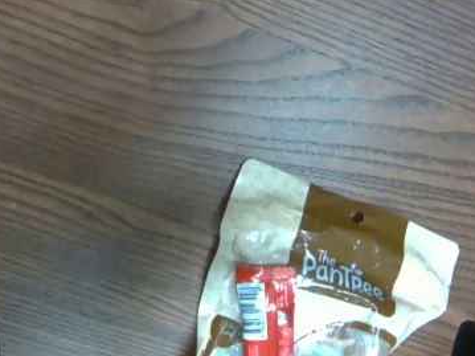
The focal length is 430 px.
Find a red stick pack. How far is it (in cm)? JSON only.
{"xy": [265, 282], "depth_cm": 24.4}
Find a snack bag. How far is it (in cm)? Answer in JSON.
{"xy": [371, 262], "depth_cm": 25.7}
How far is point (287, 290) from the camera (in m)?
0.244
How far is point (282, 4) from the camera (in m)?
0.250
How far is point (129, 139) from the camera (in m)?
0.257
